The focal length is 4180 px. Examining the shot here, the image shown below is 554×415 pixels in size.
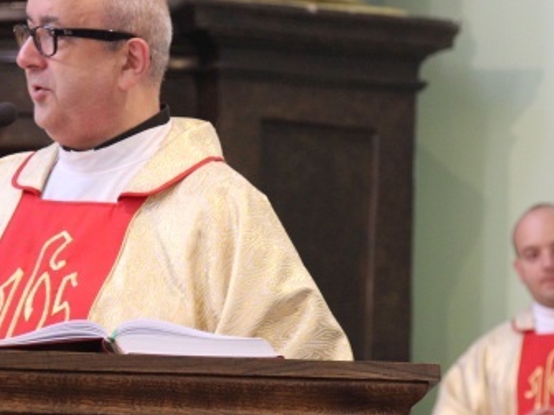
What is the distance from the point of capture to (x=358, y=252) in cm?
1400

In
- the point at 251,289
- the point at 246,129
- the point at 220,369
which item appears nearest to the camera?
the point at 220,369

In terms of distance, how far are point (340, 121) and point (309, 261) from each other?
1.63 feet

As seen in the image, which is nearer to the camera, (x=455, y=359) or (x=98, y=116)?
(x=98, y=116)

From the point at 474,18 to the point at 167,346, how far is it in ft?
31.4

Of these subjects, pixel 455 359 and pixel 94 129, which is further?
pixel 455 359

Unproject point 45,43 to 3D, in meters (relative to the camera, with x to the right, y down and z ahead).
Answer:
(-0.44, -0.31, 8.02)

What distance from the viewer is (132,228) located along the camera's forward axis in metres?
8.07

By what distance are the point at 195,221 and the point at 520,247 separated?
628cm

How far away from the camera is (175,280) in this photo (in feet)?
25.5

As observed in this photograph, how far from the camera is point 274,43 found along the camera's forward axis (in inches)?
535

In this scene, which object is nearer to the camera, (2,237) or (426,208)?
(2,237)

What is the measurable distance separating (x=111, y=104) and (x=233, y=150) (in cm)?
529

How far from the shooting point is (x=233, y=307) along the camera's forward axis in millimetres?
7438

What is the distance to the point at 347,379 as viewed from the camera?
5.88 meters

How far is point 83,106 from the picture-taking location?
26.7 feet

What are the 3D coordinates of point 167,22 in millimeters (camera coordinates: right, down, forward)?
(-217, -367, 8259)

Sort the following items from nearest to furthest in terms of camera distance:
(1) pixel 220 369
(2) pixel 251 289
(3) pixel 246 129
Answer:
(1) pixel 220 369, (2) pixel 251 289, (3) pixel 246 129

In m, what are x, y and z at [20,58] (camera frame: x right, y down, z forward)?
(-0.49, -0.29, 7.98)

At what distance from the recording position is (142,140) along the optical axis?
826 centimetres

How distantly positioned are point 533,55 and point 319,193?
199cm

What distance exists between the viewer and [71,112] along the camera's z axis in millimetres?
8150

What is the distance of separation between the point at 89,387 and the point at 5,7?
7.21 m
